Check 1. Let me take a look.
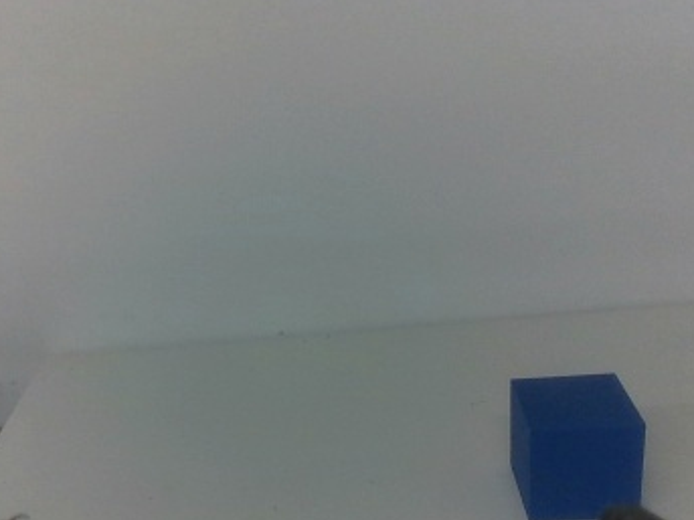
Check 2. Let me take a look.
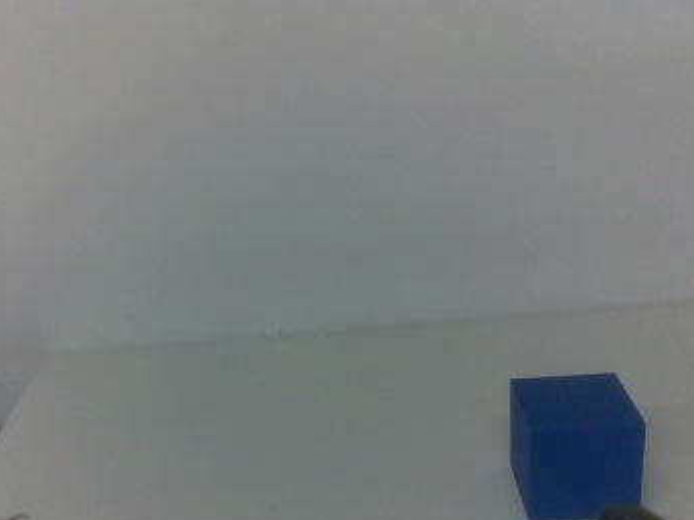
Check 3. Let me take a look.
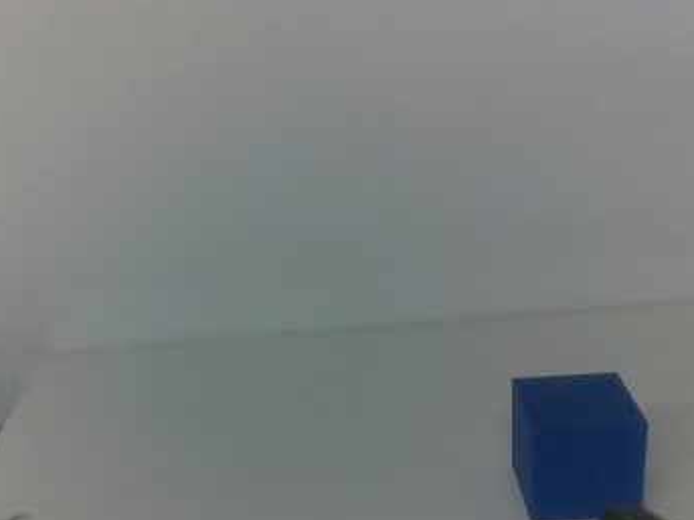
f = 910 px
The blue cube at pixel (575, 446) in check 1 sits 400 mm from the camera.
